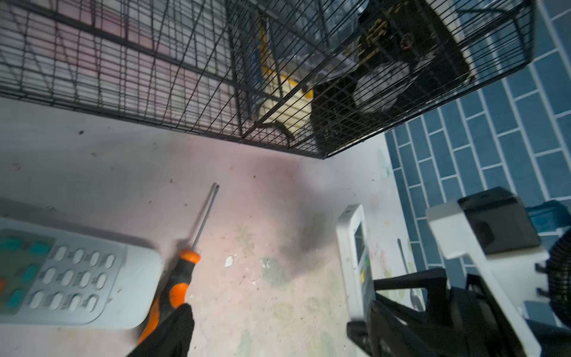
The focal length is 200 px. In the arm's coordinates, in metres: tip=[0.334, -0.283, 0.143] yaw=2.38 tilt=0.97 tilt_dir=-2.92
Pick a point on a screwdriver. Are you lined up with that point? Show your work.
Screwdriver: pixel (169, 300)
Going straight down, the gripper lands at: (188, 285)
Offset right in the image ≈ -0.019 m
Offset up in the image ≈ -0.007 m
Image right, in the arm's axes = (cos(yaw), sin(yaw)) = (cos(2.38), sin(2.38)) = (-0.724, 0.690)
Image up, in the arm's axes = (-sin(yaw), cos(yaw)) = (-0.690, -0.724)
Move = offset right · image right + offset up · image up = -0.019 · (-0.724, 0.690) + (-0.007) · (-0.690, -0.724) = (0.019, -0.008) m
Target = tip + move = (0.334, -0.283) + (0.019, -0.008) = (0.353, -0.291) m
Length of the move = √(0.019² + (-0.008)²) = 0.021 m
Lined up (within 0.02 m)? 0.021 ≥ 0.02, so no
